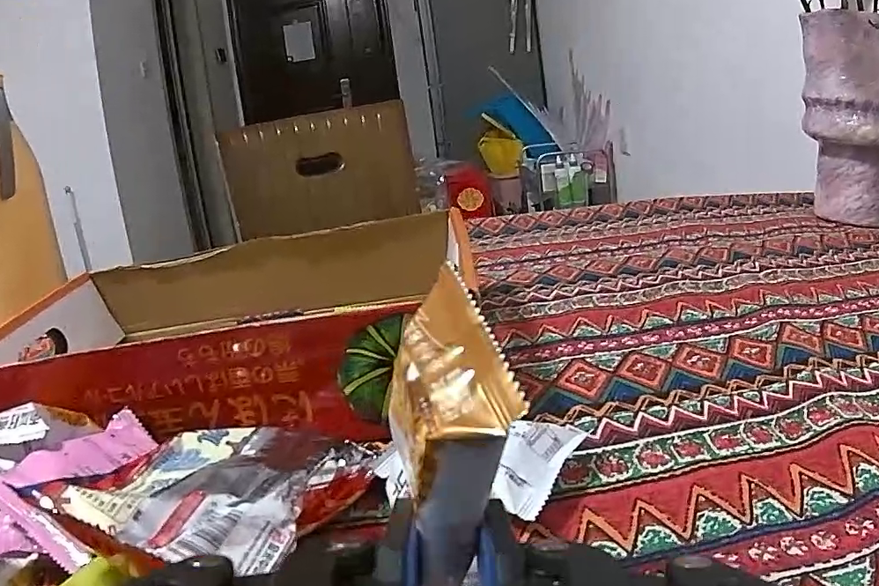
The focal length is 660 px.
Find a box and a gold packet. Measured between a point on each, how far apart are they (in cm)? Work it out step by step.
Box: pixel (336, 167), depth: about 127.3 cm
Gold packet: pixel (468, 378), depth: about 10.1 cm
Offset in the image plane: about 45.3 cm
Depth offset = 127.3 - 10.1 = 117.2 cm
Straight-line distance = sqrt(offset in the image plane^2 + depth offset^2) = sqrt(45.3^2 + 117.2^2) = 125.7 cm
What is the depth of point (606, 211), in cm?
75.1
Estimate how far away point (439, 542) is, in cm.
10.9
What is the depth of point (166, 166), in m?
3.216
